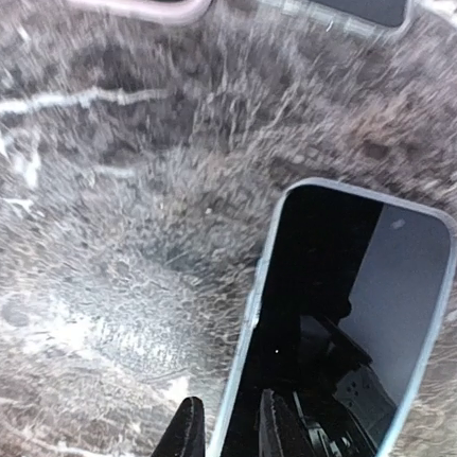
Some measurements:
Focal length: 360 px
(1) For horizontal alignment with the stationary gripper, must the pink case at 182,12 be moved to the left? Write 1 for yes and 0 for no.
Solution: 0
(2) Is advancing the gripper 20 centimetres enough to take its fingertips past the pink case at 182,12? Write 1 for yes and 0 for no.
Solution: 1
